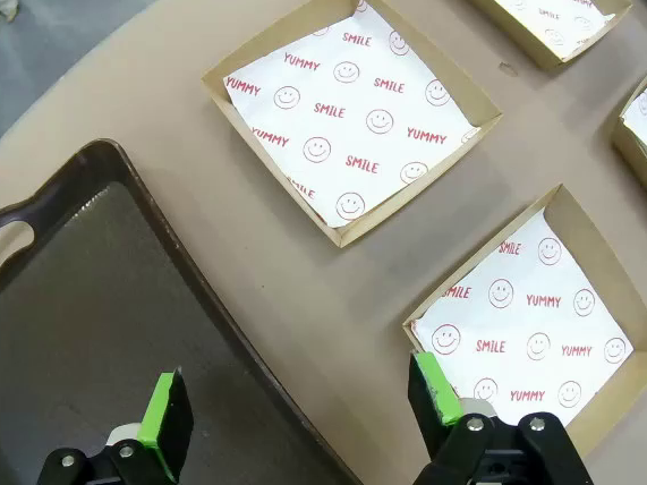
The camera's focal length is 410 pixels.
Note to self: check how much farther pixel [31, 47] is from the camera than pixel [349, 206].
About 0.750 m
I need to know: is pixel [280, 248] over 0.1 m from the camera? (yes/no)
Yes
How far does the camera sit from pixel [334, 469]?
About 0.226 m
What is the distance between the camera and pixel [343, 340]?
About 0.244 m
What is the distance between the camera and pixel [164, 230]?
About 0.251 m
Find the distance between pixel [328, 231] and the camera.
About 0.245 m
